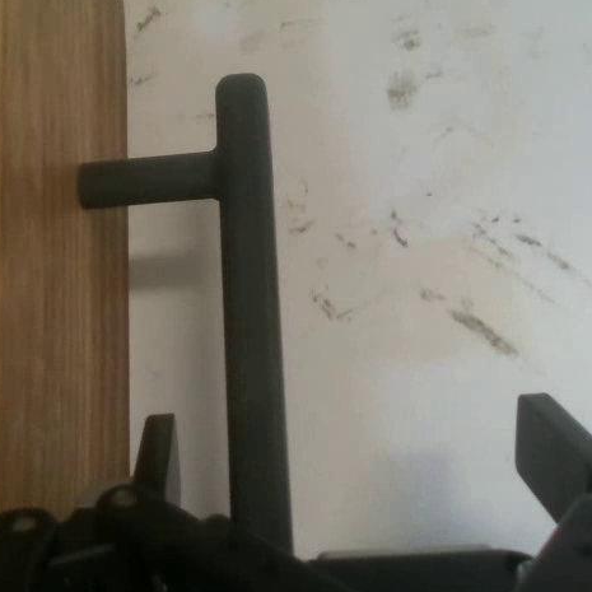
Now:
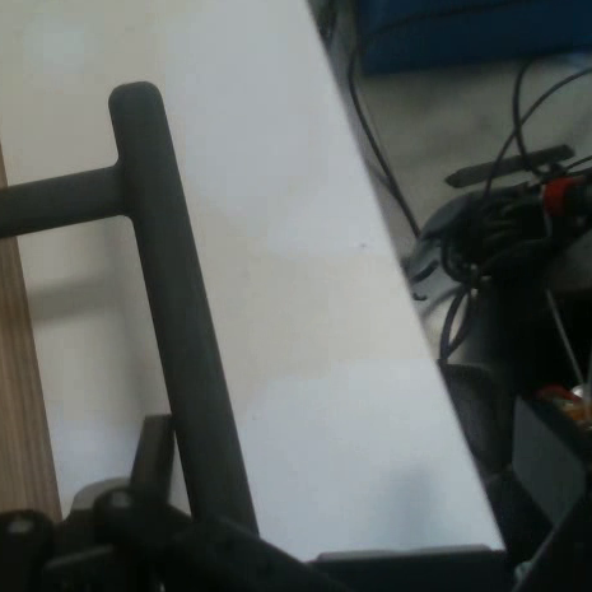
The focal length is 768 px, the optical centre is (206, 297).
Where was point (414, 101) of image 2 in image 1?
out of view
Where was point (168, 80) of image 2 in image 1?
out of view
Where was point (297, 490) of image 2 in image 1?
out of view
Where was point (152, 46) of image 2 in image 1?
out of view
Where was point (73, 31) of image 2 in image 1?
out of view
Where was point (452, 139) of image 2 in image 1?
out of view
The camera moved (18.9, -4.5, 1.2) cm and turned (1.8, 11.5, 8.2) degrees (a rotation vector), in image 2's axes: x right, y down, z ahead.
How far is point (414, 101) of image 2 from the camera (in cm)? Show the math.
Match in image 1: out of view, so can't triangulate
Depth ≈ 82.4 cm
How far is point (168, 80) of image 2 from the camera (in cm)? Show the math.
Match in image 1: out of view, so can't triangulate
Depth ≈ 29.6 cm
